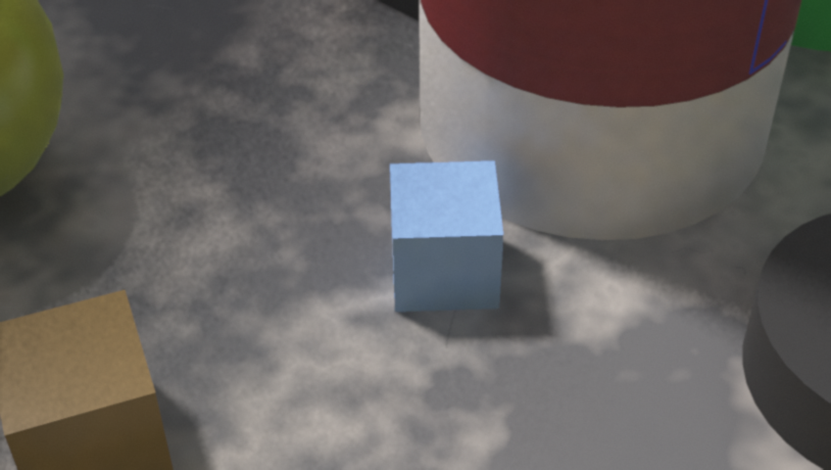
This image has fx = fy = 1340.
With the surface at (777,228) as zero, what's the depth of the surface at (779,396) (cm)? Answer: Close to -4.7 cm.
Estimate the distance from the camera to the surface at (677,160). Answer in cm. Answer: 29.6 cm or so.
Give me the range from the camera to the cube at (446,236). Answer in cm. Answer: Close to 28.0 cm.
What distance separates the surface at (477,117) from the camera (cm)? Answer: I'd say 30.1 cm.
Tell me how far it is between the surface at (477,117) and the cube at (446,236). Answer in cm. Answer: It comes to 3.5 cm.
